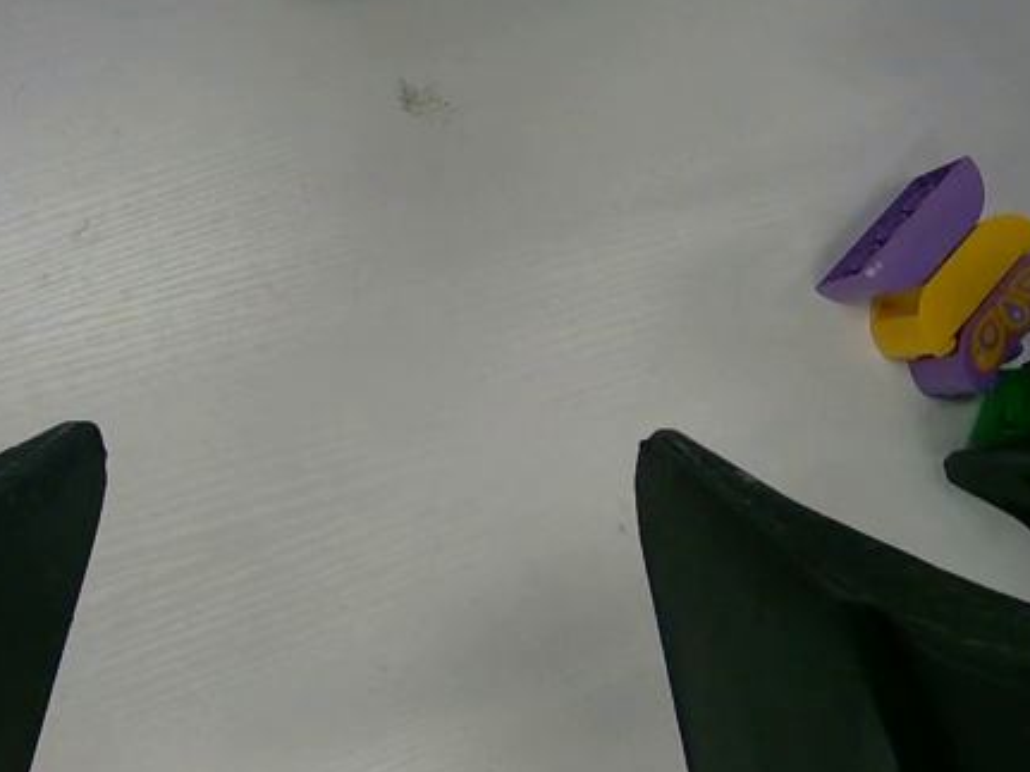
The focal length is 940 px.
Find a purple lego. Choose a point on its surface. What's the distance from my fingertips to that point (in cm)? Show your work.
Where the fingertips would meet: pixel (362, 447), depth ≈ 14.9 cm
Purple lego: pixel (935, 211), depth ≈ 34.2 cm
Ahead = object depth - fingertip depth = 34.2 - 14.9 = 19.3 cm
Right of the fingertips ≈ 20.5 cm
Down from the fingertips ≈ -6.5 cm
Distance = sqrt(ahead^2 + right^2 + down^2) = sqrt(19.3^2 + 20.5^2 + (-6.5)^2) = 28.9 cm
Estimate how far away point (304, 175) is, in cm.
35.3
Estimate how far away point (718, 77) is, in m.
0.370
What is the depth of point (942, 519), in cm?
36.4
